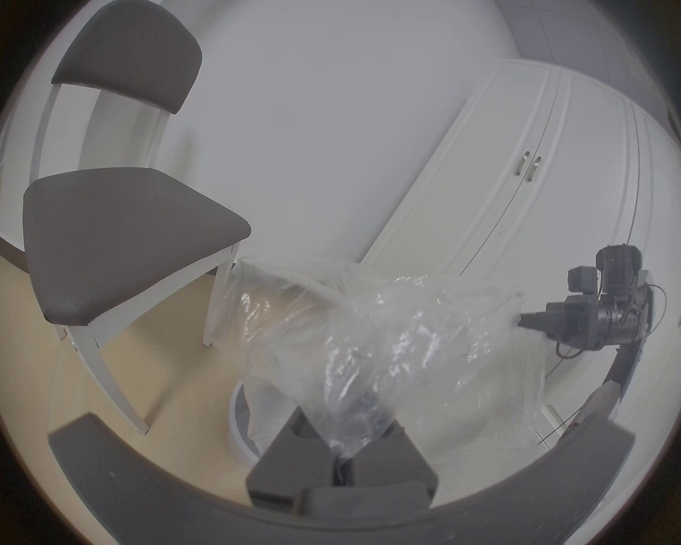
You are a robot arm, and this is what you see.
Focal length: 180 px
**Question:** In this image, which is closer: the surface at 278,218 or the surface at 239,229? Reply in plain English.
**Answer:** It looks like the surface at 239,229 is nearer.

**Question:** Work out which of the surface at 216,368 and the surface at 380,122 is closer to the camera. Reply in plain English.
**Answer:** The surface at 216,368, I think.

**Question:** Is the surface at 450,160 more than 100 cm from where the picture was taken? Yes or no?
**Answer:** No

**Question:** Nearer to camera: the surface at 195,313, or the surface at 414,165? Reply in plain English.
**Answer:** The surface at 195,313 is closer to the camera.

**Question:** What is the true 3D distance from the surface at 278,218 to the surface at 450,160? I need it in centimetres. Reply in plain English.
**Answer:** 77.5 cm

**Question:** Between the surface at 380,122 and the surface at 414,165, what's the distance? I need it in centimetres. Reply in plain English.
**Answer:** My estimate is 33.6 cm.

